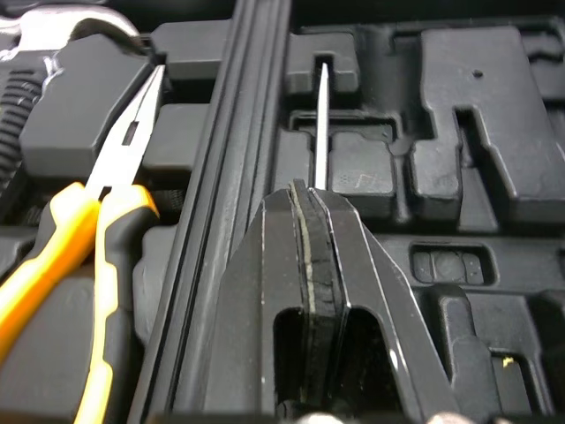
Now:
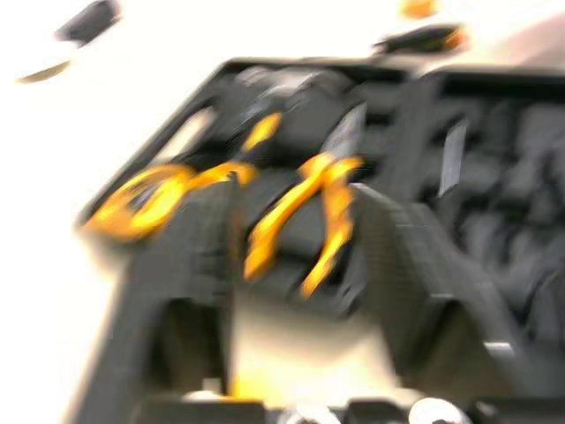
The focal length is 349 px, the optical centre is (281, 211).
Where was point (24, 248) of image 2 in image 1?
out of view
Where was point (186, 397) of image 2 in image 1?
out of view
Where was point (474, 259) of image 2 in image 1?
hidden
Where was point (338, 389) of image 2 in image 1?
out of view
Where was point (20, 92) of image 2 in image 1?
out of view
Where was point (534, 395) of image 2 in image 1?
on the gripper
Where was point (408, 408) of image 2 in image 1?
on the gripper
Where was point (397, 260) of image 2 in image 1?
on the gripper
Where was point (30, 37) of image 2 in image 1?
out of view
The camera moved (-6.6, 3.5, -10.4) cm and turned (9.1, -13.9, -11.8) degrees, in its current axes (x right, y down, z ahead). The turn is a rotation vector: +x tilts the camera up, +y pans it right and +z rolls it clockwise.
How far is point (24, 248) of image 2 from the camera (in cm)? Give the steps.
In image 1: out of view, so can't triangulate
Depth ~ 30.0 cm
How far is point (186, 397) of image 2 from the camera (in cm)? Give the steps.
In image 1: out of view, so can't triangulate
Depth ~ 7.9 cm
